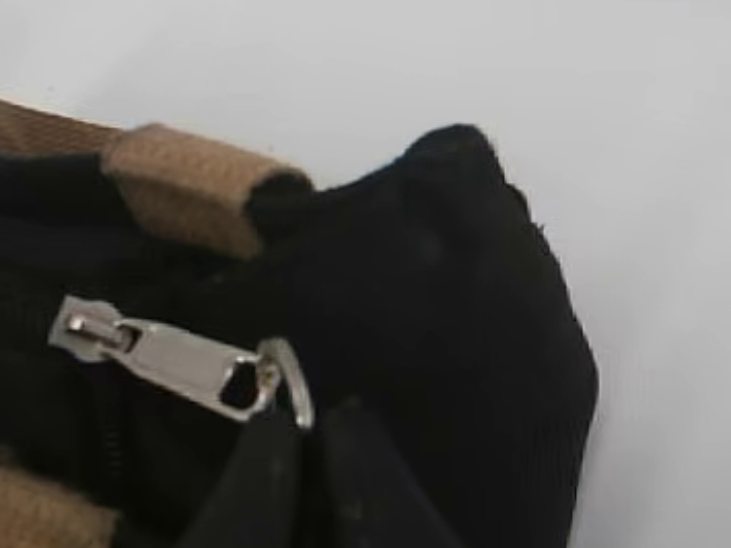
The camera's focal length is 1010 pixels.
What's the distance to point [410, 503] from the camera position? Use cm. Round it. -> Estimated at 10 centimetres.
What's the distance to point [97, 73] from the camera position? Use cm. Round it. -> Estimated at 40 centimetres.
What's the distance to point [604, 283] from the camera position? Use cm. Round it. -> Estimated at 34 centimetres.
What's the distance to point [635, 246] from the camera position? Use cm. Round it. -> Estimated at 34 centimetres.
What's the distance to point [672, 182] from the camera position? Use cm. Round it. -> Estimated at 35 centimetres.
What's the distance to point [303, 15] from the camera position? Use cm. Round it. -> Estimated at 40 centimetres.
